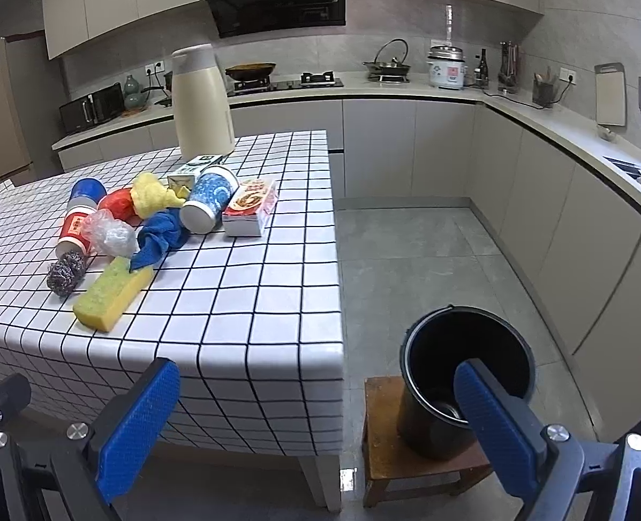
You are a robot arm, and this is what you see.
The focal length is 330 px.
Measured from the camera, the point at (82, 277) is 38 cm away.
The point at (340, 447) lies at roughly 39 cm from the camera.
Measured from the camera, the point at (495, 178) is 170 cm away.
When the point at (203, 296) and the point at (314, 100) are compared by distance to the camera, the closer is the point at (203, 296).
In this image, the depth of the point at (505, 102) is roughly 157 cm.
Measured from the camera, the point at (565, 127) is 119 cm away.
